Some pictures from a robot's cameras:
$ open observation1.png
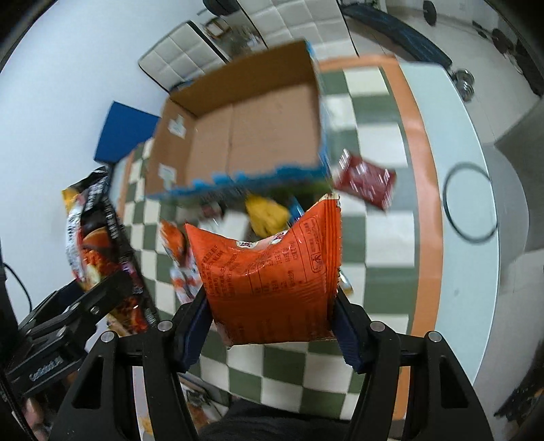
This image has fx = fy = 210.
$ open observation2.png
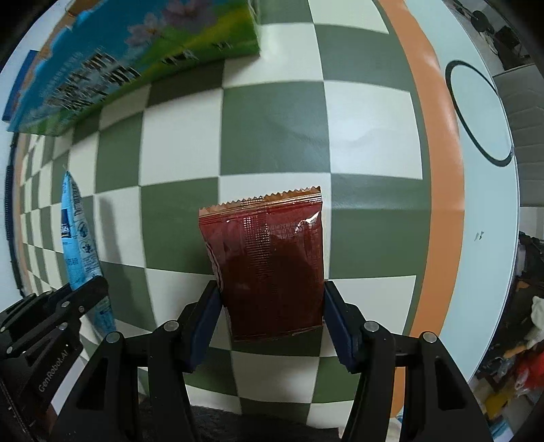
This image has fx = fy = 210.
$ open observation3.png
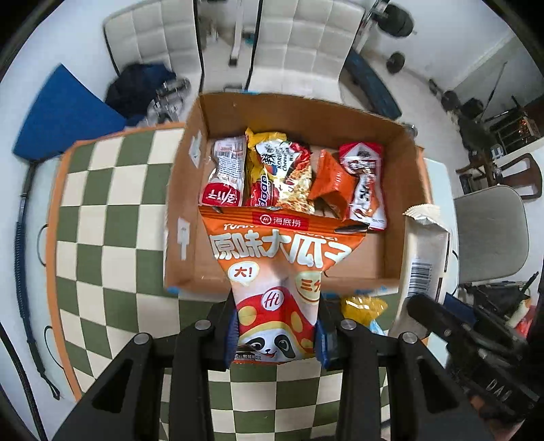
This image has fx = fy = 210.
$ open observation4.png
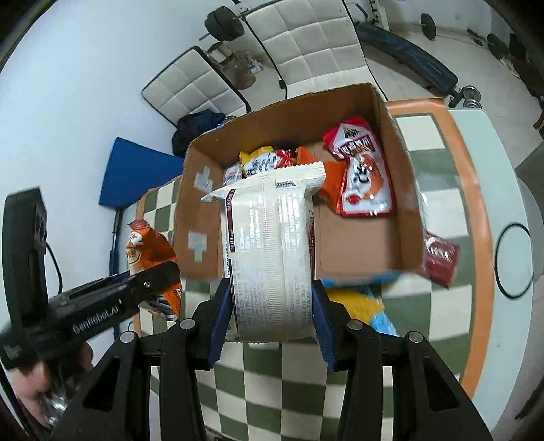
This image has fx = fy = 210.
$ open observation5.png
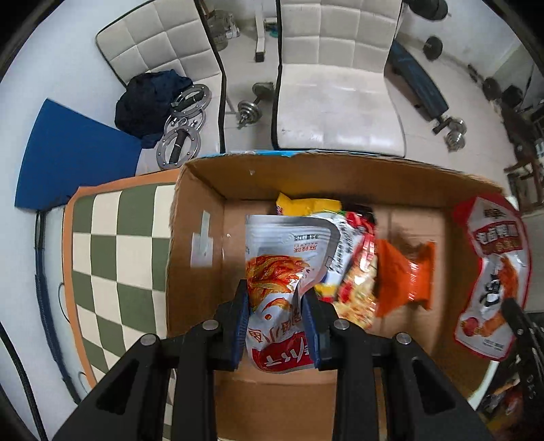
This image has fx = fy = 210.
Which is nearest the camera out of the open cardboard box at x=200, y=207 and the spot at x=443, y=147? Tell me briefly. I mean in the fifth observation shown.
The open cardboard box at x=200, y=207 is in front.
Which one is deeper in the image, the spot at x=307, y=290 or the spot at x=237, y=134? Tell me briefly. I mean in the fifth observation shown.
The spot at x=237, y=134 is deeper.
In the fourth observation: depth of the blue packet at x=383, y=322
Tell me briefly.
Maybe 9.3 inches.
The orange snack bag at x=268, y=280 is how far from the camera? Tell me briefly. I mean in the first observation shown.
Looks like 3.5 inches.
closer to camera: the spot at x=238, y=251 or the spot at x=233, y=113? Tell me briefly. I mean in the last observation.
The spot at x=238, y=251 is closest.
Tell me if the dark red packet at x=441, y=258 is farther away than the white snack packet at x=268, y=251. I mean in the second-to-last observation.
yes
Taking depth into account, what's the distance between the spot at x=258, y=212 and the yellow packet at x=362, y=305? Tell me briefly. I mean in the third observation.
My estimate is 9.7 inches.
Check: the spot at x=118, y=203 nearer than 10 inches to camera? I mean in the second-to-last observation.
no
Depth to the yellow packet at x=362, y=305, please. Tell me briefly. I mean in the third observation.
Close to 10.4 inches.
